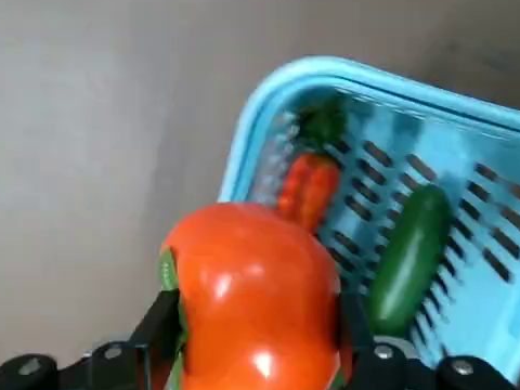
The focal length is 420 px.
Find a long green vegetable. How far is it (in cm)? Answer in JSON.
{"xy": [408, 257], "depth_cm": 35.3}
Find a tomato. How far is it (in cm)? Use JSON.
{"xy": [250, 303], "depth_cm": 13.5}
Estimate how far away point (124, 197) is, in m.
0.424
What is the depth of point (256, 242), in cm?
14.8
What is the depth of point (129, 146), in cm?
41.2
